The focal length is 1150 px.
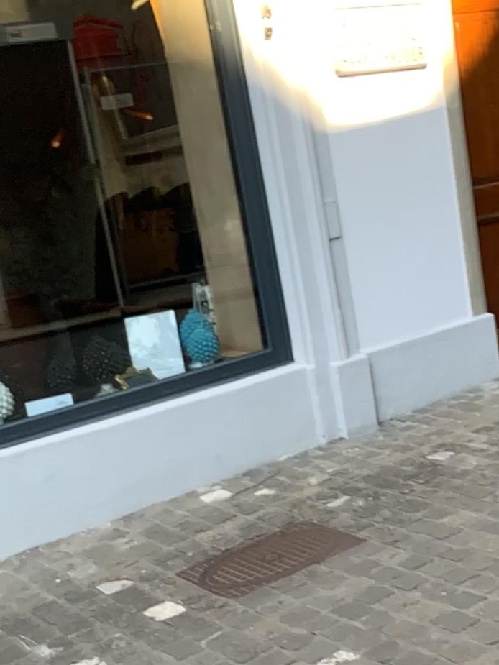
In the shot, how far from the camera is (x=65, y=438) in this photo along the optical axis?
13.7ft

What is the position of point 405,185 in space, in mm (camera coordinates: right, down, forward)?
(670, -629, 4910)

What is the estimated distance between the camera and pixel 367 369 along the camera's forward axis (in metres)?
4.77

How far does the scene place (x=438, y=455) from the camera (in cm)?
419

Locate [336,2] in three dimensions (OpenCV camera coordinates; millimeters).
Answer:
(349, -1333, 4652)

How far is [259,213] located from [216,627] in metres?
2.07

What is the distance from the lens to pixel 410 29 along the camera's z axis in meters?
4.88

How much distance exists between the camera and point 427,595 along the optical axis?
3.07 meters

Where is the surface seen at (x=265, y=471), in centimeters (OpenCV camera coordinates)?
(6, 54, 446)

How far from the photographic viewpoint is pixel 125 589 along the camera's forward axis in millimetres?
3479

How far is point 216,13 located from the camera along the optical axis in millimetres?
4806

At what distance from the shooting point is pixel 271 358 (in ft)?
15.6

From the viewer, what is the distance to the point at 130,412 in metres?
4.31
